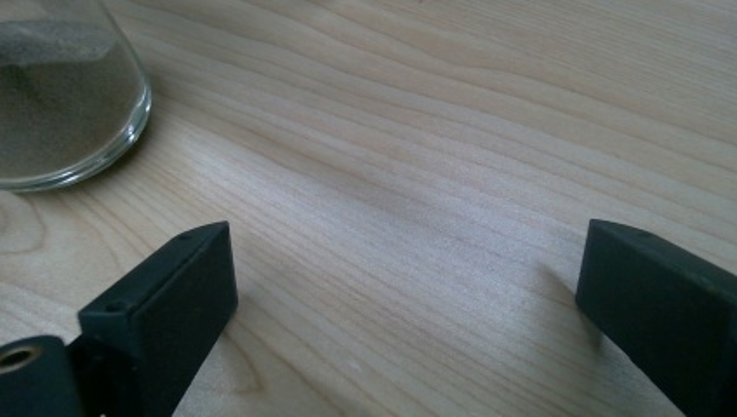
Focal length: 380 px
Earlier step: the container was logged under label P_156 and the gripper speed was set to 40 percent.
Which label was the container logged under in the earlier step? P_156
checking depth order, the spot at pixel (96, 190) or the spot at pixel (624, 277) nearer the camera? spot at pixel (624, 277)
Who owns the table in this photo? Can't tell from the photo.
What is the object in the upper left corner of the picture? It is a clear glass container with a grainy, grey-brown material inside.
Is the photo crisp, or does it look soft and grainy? The photo looks somewhat soft and grainy.
